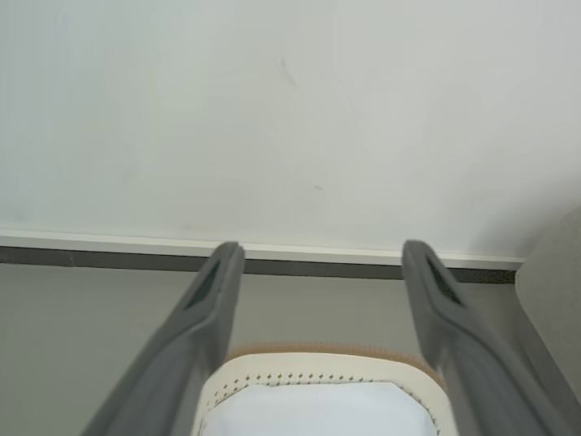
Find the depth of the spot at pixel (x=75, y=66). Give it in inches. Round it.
19 in.
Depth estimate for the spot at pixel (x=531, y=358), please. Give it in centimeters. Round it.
61 cm.
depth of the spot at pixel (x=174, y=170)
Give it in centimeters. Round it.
60 cm.
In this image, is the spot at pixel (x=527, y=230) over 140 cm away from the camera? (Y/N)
N.
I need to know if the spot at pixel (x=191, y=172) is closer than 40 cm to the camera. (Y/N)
N.
